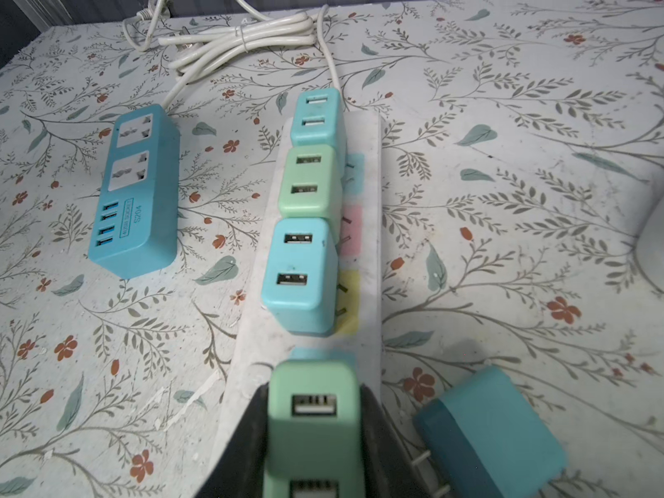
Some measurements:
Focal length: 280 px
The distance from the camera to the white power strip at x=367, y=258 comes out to 16.2cm.
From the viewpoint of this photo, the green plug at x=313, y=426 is 7.6cm away.
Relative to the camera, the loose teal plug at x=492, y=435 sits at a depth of 12.4cm.
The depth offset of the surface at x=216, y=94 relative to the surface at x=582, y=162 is 9.9cm.
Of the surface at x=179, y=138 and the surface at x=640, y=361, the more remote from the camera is the surface at x=179, y=138.
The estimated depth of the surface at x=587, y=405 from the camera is 14.7cm.
